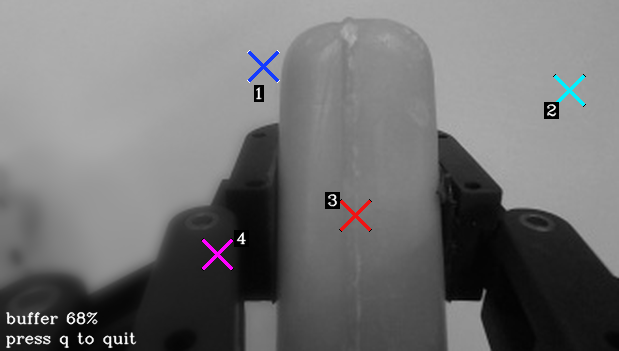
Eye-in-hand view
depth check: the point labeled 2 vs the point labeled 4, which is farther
The point labeled 2.
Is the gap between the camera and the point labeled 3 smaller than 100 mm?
Yes.
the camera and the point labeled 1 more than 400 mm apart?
No.
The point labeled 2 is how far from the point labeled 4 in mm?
Approximately 229 mm.
